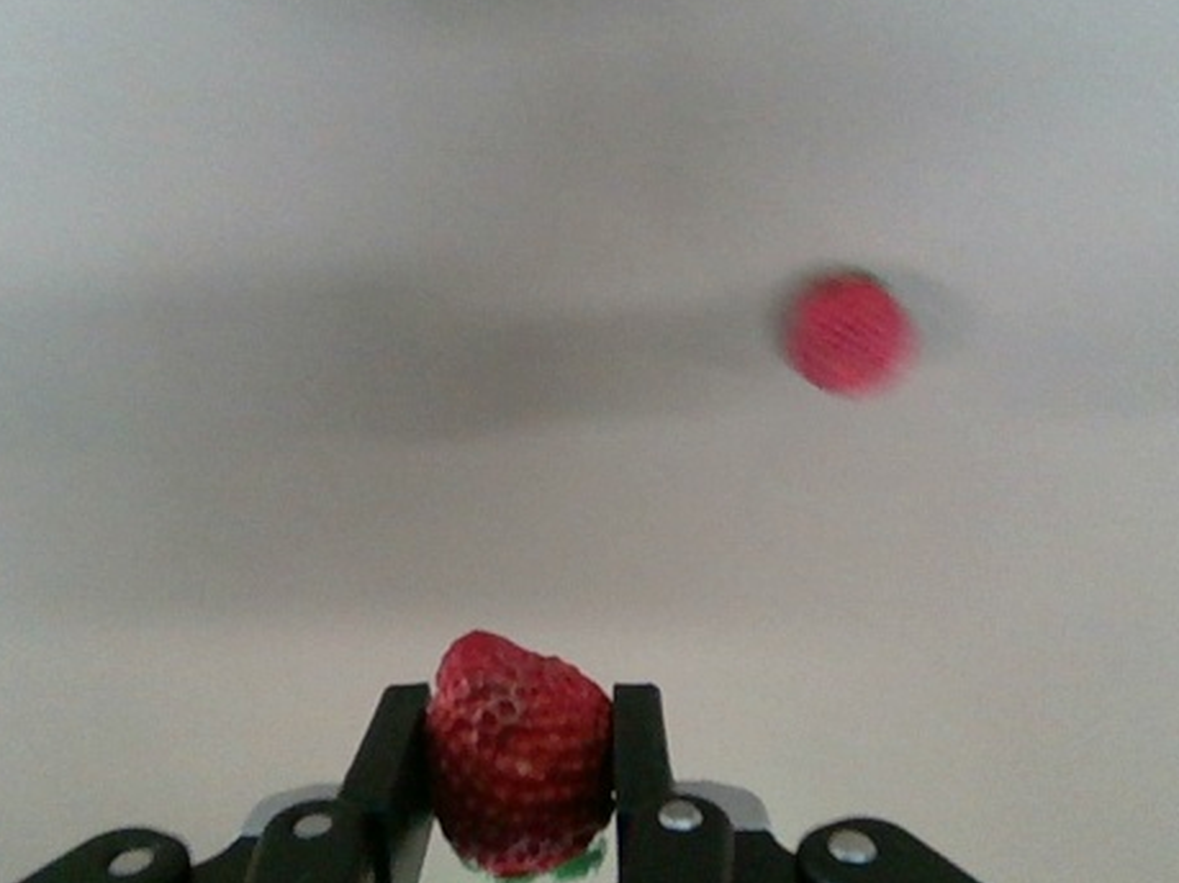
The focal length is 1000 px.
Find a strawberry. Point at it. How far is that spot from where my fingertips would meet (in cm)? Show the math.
Where the fingertips would meet: pixel (521, 735), depth ≈ 16.4 cm
Strawberry: pixel (520, 748), depth ≈ 13.6 cm
Forward = object depth − fingertip depth = 13.6 − 16.4 = -2.8 cm
Right of the fingertips ≈ 0.2 cm
Down from the fingertips ≈ -0.8 cm
Distance = √(forward² + right² + down²) = √((-2.8)² + 0.2² + (-0.8)²) = 2.9 cm
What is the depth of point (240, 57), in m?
0.265
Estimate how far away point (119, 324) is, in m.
0.318
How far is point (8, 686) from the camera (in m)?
0.425
